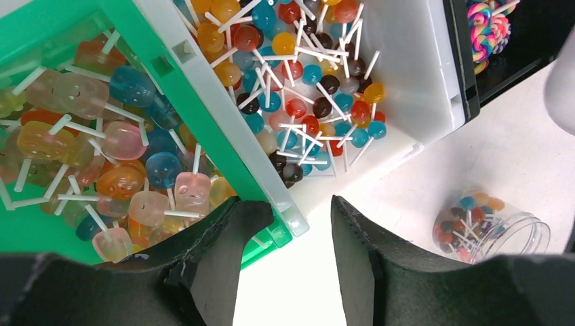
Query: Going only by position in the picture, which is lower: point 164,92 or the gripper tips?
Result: the gripper tips
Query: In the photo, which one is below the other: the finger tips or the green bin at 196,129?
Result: the finger tips
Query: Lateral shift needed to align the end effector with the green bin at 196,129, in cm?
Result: left: 3.9 centimeters
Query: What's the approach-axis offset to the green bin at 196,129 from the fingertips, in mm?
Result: 10 millimeters
